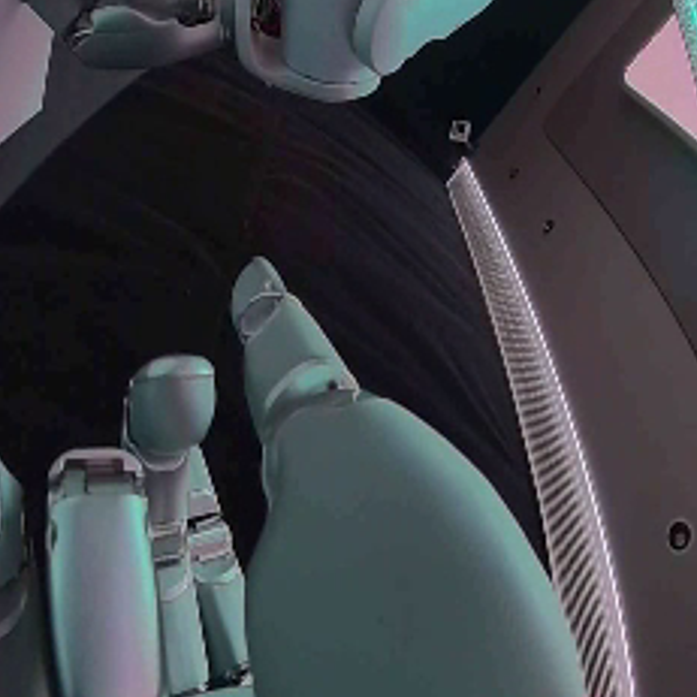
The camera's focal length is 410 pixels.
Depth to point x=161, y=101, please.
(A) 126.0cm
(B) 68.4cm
A
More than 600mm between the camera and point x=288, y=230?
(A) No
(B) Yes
B
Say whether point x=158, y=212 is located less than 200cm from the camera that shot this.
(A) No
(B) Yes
B
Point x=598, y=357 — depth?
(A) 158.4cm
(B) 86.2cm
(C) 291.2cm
A
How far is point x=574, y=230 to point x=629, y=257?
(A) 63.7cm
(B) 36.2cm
B
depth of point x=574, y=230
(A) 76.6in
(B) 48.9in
A
